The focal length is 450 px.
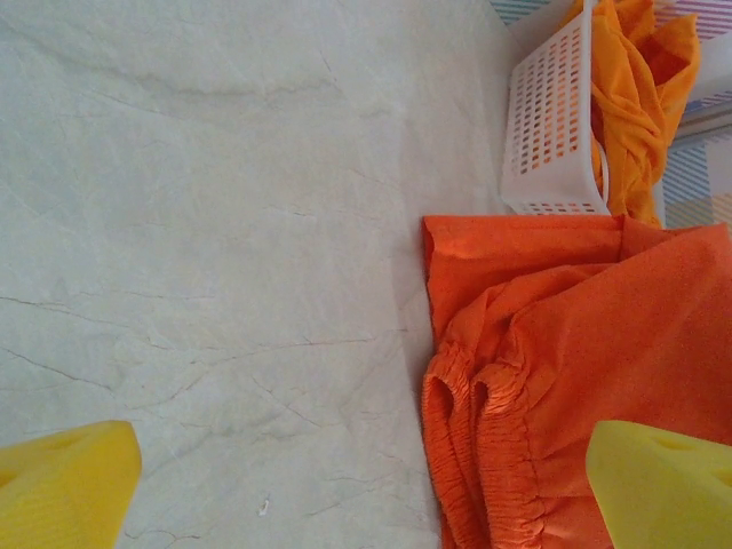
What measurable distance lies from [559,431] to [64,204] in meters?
0.326

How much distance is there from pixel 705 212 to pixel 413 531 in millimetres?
667

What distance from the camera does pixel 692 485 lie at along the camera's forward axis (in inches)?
2.59

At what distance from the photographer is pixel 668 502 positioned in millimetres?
71

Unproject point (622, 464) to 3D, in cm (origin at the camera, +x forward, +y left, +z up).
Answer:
(8.2, -4.9, -3.5)

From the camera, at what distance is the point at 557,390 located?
0.322m

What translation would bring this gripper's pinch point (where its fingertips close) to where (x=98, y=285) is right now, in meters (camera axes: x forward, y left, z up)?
(0.098, 0.112, 0.031)

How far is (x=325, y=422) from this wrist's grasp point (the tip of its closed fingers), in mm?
191

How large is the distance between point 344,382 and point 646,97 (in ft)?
1.484

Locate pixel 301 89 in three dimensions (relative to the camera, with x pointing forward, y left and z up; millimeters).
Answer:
(291, 38, 121)

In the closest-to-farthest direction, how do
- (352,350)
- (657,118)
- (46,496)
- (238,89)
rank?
(46,496), (238,89), (352,350), (657,118)

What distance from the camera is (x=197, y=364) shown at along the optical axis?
219 millimetres

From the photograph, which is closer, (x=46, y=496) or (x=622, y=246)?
(x=46, y=496)

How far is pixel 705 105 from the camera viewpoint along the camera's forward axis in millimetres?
678

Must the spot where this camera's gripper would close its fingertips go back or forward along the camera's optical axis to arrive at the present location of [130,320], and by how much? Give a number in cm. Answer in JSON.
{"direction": "forward", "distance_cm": 10.6}

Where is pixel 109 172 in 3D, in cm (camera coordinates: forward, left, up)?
(19.9, 11.1, 4.6)

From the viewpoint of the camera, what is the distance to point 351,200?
31.5cm

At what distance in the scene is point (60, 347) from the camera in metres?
0.177

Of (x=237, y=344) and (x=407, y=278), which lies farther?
(x=407, y=278)

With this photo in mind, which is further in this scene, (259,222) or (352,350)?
(352,350)

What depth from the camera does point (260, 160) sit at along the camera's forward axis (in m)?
0.261

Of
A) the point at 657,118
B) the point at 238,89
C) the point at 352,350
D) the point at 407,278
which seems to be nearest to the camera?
the point at 238,89

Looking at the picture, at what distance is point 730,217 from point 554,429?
0.565 m

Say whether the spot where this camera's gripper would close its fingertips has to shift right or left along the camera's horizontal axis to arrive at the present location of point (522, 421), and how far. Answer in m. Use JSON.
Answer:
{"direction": "right", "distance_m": 0.116}

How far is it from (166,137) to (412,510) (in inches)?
11.56

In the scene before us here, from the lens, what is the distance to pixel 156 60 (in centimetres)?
22.1

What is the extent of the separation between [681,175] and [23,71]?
84.6cm
